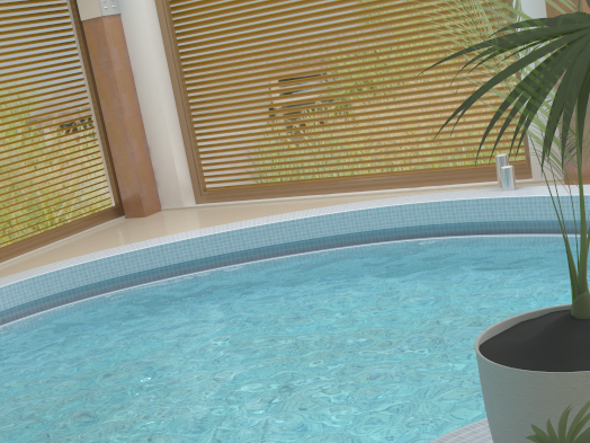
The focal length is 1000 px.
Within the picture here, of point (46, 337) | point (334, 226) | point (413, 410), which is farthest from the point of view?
point (334, 226)

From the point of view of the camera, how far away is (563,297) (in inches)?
257

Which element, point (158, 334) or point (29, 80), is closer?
point (158, 334)

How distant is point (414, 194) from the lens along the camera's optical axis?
9.59 meters

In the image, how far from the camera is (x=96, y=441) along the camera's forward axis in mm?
5433

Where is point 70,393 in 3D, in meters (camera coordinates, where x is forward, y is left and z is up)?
(6.32, 1.45, -1.11)

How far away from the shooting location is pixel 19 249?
1017 centimetres

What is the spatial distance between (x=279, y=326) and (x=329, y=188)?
3.64m

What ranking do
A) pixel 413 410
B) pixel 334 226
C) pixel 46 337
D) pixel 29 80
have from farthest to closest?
1. pixel 29 80
2. pixel 334 226
3. pixel 46 337
4. pixel 413 410

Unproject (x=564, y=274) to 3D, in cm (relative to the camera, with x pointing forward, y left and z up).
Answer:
(704, -188, -37)

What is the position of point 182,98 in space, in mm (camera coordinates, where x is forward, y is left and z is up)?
(11123, 1240, 1349)

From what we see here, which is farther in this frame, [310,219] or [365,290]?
[310,219]

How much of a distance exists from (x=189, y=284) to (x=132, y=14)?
3.63 m

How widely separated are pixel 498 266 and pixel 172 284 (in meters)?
2.92

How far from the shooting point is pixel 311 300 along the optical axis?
752 cm

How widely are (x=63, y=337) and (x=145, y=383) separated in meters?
1.69

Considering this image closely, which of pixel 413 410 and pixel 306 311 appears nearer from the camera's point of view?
pixel 413 410

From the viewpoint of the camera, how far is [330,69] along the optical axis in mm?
10372

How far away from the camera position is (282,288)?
8.04 metres

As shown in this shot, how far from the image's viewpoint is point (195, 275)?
902 cm

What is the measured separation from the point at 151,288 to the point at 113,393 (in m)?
2.71

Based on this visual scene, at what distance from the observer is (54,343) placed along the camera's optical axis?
7592mm

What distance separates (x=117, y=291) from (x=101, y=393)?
2.78m
